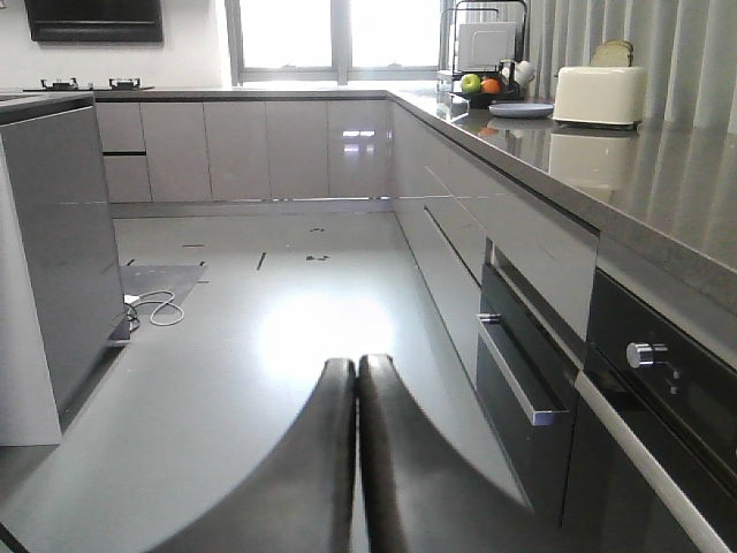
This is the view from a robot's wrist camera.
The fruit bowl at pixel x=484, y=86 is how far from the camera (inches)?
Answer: 83.6 in.
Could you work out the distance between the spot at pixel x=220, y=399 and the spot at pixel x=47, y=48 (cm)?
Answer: 321.9 cm.
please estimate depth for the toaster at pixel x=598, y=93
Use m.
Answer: 1.469 m.
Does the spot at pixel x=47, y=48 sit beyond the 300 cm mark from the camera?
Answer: Yes.
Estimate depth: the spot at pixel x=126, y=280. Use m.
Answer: 2.664 m.
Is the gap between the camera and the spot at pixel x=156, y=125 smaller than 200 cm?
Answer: No.
